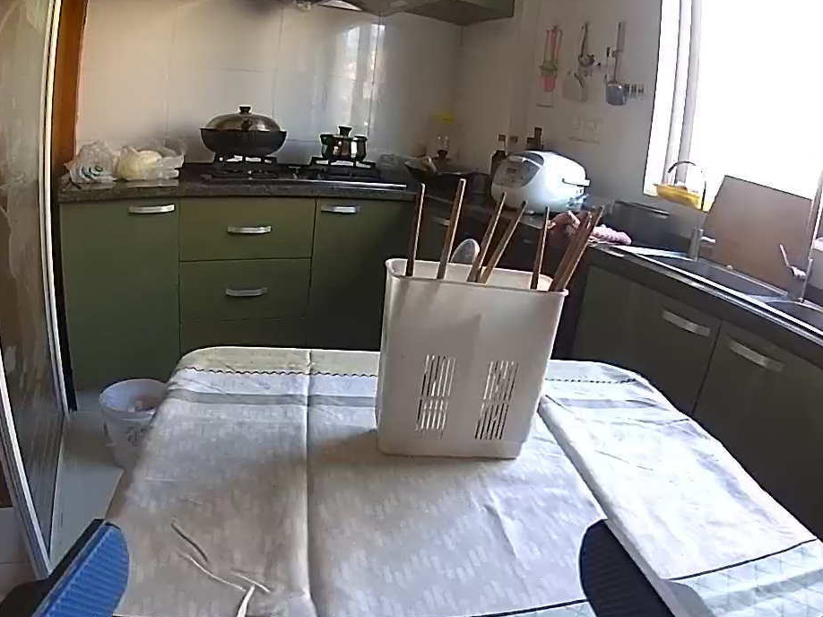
Prompt: Does the width of the white slotted utensil holder at (470, 365) exceed 7 cm? Return JSON.
Response: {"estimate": true}

Prompt: Estimate the true distance between the white slotted utensil holder at (470, 365) and the pale spoon at (463, 256). Measure in centimetres. Return JSON.
Response: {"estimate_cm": 9.9}

